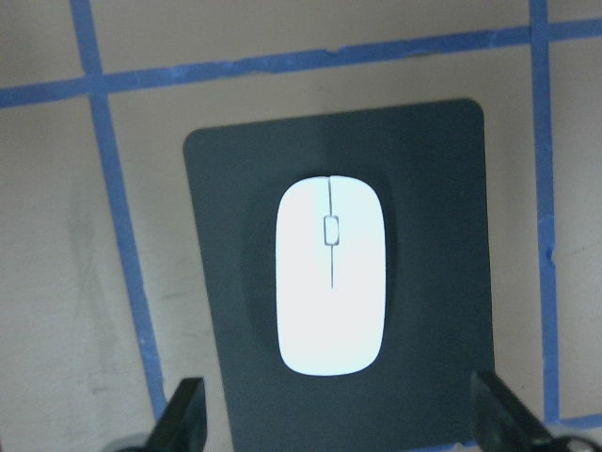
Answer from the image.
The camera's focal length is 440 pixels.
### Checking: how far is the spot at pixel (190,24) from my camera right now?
Estimated at 22.5 centimetres.

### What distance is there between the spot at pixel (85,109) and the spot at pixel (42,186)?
About 4.8 centimetres apart.

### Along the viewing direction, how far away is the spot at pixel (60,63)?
Estimated at 22.5 centimetres.

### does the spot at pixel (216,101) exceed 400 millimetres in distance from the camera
No

